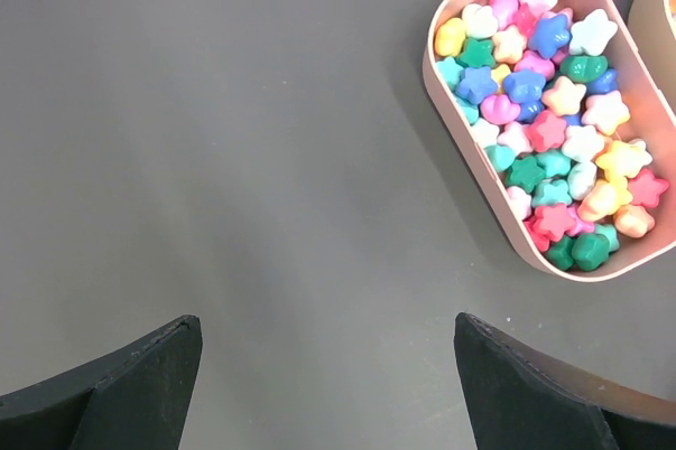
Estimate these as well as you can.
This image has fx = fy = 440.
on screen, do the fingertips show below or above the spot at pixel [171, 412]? Above.
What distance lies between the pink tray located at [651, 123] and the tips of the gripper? ~0.242 m.
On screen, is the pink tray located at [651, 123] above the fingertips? Yes.
